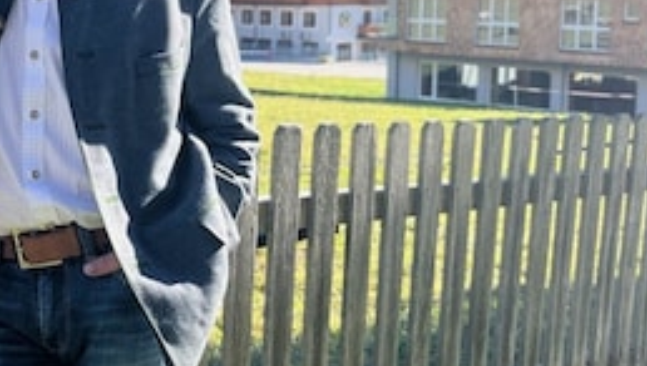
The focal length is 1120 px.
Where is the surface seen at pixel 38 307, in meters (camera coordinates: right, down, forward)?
(-0.55, 0.24, 2.16)

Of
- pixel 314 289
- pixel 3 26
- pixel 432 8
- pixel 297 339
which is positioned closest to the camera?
pixel 3 26

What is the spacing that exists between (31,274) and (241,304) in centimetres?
137

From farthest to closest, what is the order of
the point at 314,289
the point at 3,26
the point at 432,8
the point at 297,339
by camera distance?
the point at 432,8 → the point at 297,339 → the point at 314,289 → the point at 3,26

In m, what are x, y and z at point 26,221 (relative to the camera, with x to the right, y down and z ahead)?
(-0.57, 0.08, 2.10)

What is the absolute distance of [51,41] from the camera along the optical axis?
82.7 inches

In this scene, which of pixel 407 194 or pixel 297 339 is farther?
pixel 297 339

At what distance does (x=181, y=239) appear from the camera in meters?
2.24

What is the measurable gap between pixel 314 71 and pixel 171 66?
191 feet

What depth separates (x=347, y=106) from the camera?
2457 cm

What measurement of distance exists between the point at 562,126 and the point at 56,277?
2.83 metres

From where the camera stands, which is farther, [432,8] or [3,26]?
[432,8]

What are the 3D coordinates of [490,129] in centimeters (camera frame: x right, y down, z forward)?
(61, -20, 427)

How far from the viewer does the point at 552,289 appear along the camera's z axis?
4.65 metres

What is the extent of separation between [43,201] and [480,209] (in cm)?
251

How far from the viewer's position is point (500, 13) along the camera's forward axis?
50242 millimetres

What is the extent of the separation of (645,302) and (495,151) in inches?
49.3

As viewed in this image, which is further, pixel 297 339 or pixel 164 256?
pixel 297 339

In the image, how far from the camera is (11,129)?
2.09 metres

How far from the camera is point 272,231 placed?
3.53 m

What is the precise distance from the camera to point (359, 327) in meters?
3.88

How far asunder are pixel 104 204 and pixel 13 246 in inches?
8.4

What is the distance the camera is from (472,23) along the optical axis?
168 ft
